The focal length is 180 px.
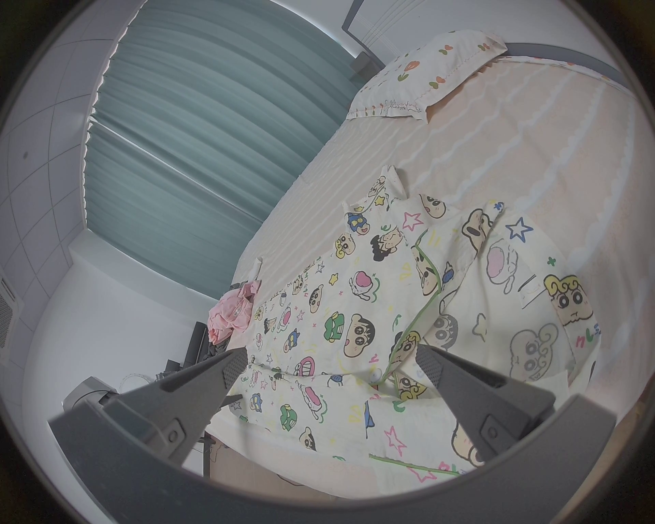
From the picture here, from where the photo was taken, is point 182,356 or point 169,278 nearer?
point 182,356

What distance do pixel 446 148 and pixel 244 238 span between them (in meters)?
1.941

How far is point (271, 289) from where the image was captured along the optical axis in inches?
21.34

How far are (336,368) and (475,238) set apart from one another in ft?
0.722

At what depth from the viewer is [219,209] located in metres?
1.556

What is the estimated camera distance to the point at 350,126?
75.3 centimetres

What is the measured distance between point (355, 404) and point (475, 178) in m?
0.305

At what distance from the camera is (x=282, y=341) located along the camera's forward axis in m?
0.357

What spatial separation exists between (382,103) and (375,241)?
526 mm

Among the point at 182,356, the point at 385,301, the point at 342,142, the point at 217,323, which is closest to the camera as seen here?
the point at 385,301

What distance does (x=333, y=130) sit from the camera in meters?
1.244

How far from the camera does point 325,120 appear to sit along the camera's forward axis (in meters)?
1.188

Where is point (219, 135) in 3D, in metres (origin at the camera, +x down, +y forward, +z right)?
(-1.045, 1.119, -0.889)

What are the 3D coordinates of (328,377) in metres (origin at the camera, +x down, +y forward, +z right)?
(0.144, 0.197, 0.002)

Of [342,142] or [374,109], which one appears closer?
[374,109]

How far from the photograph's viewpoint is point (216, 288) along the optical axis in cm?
228.5

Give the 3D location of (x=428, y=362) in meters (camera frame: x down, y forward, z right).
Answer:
(0.051, 0.075, 0.052)

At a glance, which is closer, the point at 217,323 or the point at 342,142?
the point at 217,323

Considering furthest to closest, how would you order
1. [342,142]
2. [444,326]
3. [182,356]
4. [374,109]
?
1. [182,356]
2. [342,142]
3. [374,109]
4. [444,326]

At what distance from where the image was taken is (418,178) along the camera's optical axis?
0.252 metres

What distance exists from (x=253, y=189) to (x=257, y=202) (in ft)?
0.437

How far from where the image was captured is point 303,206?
706 mm

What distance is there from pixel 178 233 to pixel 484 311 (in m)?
2.404
